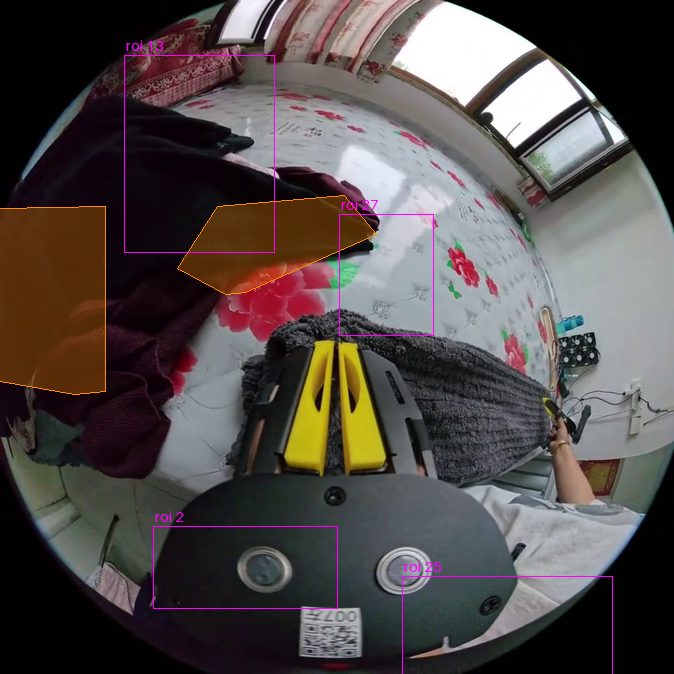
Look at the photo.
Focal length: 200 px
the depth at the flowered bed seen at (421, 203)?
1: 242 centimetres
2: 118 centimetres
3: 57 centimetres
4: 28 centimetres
3
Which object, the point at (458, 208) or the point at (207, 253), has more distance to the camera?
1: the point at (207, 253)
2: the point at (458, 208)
2
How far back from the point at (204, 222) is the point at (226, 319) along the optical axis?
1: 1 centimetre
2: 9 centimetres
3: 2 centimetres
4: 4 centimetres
2
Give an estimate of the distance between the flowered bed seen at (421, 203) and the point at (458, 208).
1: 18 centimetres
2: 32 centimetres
2
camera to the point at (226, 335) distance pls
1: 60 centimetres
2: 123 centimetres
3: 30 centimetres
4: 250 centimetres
3
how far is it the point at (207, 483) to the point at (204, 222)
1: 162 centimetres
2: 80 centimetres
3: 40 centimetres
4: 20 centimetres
3
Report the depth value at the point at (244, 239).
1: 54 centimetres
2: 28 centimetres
2
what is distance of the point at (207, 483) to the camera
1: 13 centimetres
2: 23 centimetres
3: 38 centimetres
2
